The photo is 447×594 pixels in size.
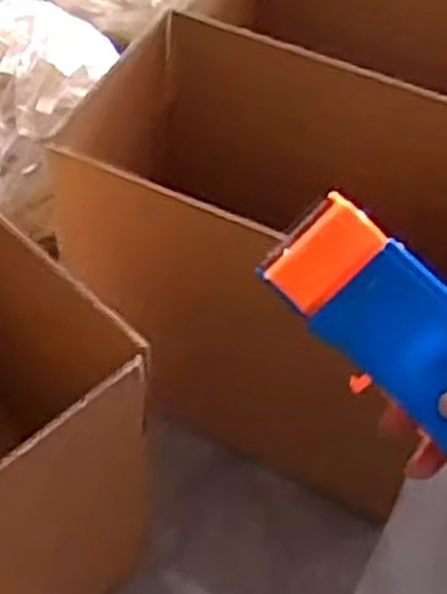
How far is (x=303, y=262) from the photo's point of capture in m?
0.474

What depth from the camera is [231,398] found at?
0.958 meters

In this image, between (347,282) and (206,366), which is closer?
(347,282)

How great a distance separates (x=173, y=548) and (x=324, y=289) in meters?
0.494

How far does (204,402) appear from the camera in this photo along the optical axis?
3.147 feet

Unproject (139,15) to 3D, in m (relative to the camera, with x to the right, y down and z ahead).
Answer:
(-0.108, -0.364, 1.209)

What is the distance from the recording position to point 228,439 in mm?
963

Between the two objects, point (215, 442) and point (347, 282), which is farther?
point (215, 442)

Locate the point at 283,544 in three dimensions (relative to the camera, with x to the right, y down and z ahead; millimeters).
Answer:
(54, 226, 915)

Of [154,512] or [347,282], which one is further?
[154,512]

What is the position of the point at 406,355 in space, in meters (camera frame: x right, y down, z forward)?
(0.085, 0.026, 0.460)

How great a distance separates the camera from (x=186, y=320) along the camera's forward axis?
93.2 centimetres

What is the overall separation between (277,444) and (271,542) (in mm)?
94

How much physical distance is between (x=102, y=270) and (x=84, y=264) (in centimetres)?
1.8

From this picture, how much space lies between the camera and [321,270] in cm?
47.3

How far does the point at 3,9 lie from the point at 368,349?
76.0cm

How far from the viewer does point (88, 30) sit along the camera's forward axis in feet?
3.589

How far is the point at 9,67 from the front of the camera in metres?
1.013

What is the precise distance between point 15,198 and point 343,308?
60.7 centimetres

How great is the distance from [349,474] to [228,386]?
0.143m

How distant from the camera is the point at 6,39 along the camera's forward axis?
3.384 feet
